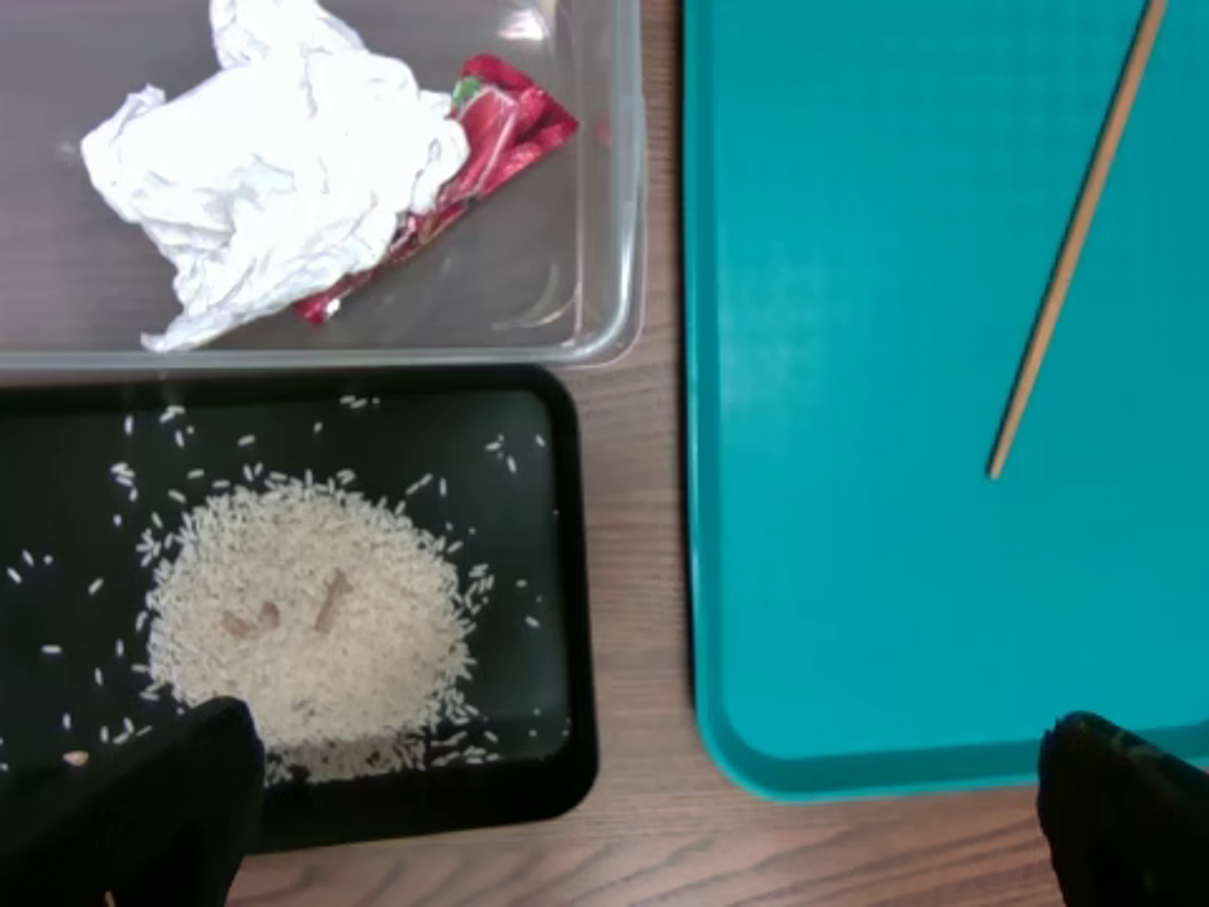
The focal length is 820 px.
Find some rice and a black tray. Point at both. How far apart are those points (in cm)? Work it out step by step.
Rice: pixel (341, 658), depth ≈ 35.4 cm
Black tray: pixel (23, 444), depth ≈ 33.3 cm
Gap in the image plane ≈ 15.4 cm
Depth gap = 35.4 - 33.3 = 2.1 cm
Straight-line distance = √(gap in the image plane² + depth gap²) = √(15.4² + 2.1²) = 15.5 cm
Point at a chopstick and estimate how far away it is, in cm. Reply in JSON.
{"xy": [1142, 49], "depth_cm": 38.4}
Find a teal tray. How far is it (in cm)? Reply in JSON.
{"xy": [935, 605], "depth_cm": 38.9}
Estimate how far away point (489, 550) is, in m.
0.361
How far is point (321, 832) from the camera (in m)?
0.351
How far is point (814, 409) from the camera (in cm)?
37.6
